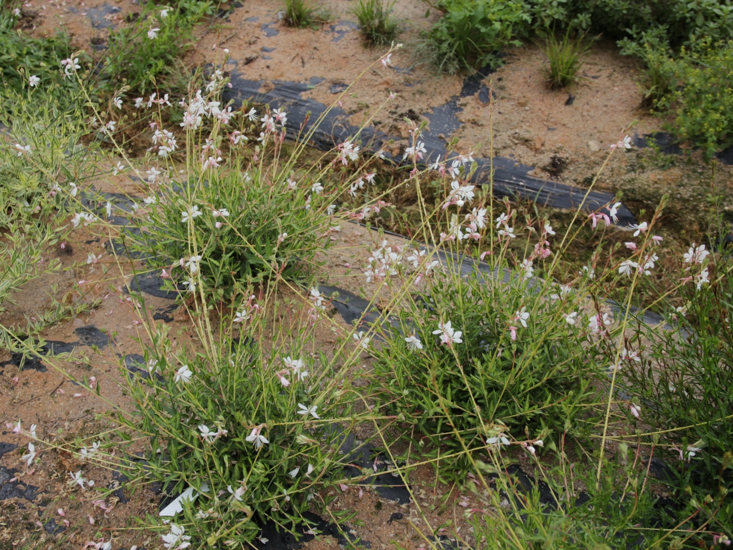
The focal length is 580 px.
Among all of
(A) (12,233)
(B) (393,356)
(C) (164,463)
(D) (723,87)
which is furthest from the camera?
(D) (723,87)

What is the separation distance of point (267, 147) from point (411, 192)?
1206mm

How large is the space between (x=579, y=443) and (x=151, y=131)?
13.2ft

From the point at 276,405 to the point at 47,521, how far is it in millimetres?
964

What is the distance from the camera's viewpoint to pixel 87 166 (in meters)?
3.64

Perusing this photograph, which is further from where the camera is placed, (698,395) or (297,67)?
(297,67)

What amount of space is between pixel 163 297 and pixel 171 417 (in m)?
1.09

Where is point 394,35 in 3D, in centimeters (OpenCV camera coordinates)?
(25, -211, 514)

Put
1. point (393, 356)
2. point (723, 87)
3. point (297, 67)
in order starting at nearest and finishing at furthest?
point (393, 356) < point (723, 87) < point (297, 67)

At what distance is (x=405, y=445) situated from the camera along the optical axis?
240 centimetres

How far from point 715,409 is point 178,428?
191 cm

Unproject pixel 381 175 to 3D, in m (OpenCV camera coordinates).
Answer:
(0.11, -0.74, 4.33)

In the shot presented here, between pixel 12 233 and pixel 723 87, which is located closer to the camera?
pixel 12 233

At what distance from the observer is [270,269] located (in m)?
2.53

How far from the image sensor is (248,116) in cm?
277

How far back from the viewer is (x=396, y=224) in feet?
13.1

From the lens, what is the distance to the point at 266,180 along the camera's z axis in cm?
342

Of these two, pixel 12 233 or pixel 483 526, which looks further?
pixel 12 233

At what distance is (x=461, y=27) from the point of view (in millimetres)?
4655

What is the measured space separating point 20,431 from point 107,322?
0.97 m

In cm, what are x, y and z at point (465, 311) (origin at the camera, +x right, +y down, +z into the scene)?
(40, 15, 239)

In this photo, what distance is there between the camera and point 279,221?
8.53 feet

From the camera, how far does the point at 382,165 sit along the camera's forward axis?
429 cm
